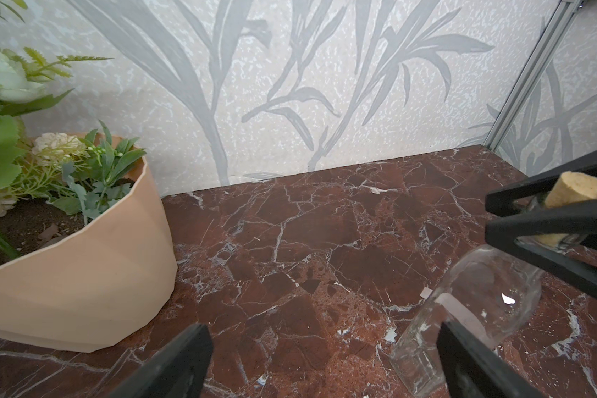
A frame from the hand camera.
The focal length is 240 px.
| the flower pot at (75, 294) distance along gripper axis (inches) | 3.6 |
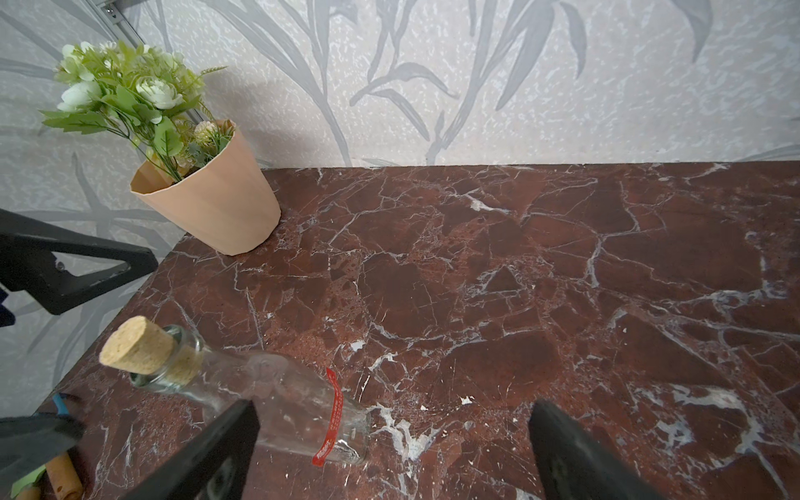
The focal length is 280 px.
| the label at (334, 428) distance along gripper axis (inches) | 3.1 |
